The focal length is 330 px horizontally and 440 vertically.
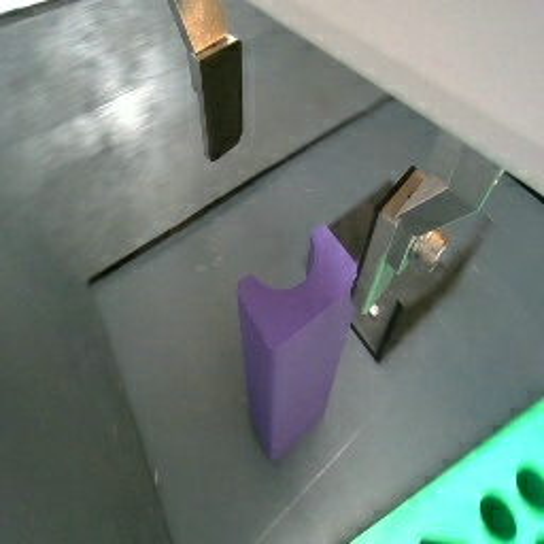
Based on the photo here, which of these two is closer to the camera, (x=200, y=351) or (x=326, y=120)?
(x=200, y=351)

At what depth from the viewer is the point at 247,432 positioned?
285mm

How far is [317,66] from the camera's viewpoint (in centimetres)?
45.4

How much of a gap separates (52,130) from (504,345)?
0.47 meters

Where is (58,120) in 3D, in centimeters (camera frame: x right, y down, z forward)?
(-20.9, -11.7, 33.2)

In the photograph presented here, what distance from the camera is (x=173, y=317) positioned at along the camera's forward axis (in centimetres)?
33.8

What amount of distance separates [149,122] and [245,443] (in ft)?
0.90

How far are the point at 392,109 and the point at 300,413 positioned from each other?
40.4 cm

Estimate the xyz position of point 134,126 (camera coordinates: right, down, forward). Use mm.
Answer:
(-143, -121, 361)

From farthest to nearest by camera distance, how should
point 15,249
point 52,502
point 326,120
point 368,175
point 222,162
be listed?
point 326,120 > point 368,175 > point 222,162 > point 15,249 > point 52,502

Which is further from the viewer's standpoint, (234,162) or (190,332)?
(234,162)

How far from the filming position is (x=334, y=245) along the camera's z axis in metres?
0.18

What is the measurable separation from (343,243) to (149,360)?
0.699ft

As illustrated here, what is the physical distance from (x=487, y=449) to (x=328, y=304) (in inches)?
6.30

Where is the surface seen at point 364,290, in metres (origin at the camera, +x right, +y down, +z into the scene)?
(0.038, 0.005, 0.127)

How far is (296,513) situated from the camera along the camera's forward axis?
25.7 centimetres

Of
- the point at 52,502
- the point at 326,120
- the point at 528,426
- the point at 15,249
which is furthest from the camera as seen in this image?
the point at 326,120

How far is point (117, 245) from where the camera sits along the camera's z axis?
0.36 m

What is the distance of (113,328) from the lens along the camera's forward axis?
13.07 inches

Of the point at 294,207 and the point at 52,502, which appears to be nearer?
the point at 52,502

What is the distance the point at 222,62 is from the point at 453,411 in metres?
0.29

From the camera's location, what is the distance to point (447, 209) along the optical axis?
3.76 inches

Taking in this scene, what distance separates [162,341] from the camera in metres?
0.33
